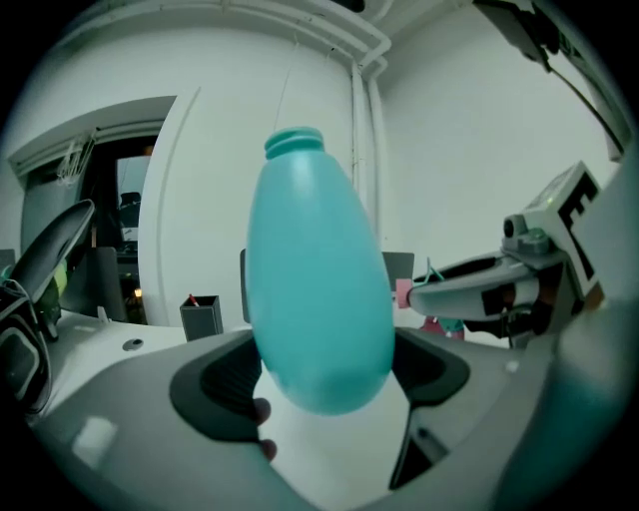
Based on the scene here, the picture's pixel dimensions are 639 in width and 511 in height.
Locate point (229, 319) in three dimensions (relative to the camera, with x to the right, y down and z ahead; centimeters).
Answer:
(-41.7, 29.6, 59.0)

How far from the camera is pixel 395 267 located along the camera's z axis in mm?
668

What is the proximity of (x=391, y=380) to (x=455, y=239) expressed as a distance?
0.75m

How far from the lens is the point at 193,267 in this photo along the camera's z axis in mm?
509

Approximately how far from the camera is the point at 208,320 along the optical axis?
11.42 inches

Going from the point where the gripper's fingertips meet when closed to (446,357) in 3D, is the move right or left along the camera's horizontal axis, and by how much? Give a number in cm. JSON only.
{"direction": "right", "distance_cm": 3.5}

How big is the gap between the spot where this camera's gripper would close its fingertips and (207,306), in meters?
0.34

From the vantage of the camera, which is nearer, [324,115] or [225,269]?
[225,269]

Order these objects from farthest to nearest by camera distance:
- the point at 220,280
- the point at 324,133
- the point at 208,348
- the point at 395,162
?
the point at 395,162 → the point at 324,133 → the point at 220,280 → the point at 208,348

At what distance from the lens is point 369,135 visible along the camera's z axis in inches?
35.33

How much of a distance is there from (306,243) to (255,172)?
2.373 feet

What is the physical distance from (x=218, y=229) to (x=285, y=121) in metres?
0.65

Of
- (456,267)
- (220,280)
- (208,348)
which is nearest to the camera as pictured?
(208,348)

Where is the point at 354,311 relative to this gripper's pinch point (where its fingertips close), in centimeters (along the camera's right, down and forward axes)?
(0.4, -3.3, -6.0)

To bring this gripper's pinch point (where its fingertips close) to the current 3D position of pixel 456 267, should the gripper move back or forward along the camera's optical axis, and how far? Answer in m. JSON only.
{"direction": "forward", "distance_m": 0.021}

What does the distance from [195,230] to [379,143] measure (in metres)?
1.21

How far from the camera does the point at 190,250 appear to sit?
499mm

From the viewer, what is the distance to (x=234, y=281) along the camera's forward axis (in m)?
0.60

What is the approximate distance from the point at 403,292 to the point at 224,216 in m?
0.67

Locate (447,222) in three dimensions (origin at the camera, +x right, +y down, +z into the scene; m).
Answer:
(0.669, -0.173, 0.648)

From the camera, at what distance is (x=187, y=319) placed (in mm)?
264

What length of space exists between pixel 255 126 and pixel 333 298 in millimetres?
884

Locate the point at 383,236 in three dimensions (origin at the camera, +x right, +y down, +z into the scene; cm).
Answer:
(38.9, -11.6, 88.9)

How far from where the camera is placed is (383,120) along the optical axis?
885 mm

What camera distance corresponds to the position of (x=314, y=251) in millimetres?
50

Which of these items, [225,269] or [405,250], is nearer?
[225,269]

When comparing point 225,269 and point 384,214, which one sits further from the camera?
point 384,214
